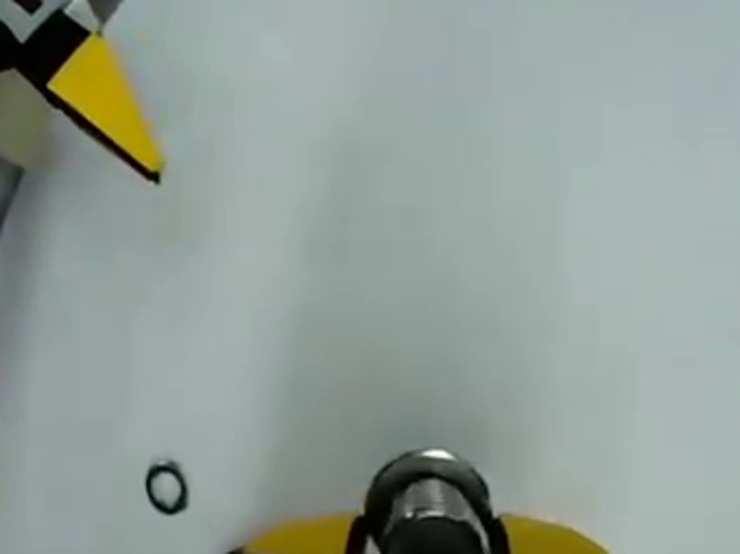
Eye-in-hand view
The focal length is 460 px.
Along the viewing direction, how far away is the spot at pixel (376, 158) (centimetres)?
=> Approximately 17.3 cm.
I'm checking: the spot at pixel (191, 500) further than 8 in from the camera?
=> No.
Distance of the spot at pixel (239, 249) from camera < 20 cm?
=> Yes.
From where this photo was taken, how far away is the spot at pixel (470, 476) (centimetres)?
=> Approximately 12.1 cm.
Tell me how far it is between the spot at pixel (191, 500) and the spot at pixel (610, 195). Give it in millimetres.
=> Approximately 188 mm.
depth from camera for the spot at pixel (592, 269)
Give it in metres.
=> Approximately 0.149 m.
